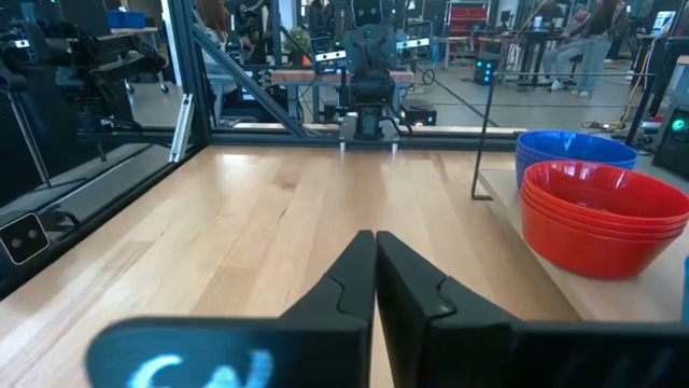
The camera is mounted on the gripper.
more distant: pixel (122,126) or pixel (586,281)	Pixel (122,126).
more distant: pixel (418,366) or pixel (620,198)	Pixel (620,198).
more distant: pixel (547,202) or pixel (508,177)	Pixel (508,177).
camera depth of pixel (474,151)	79.3 cm.
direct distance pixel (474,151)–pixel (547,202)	50.8 cm.
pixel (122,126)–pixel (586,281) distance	104.7 cm.
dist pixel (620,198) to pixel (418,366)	38.8 cm.
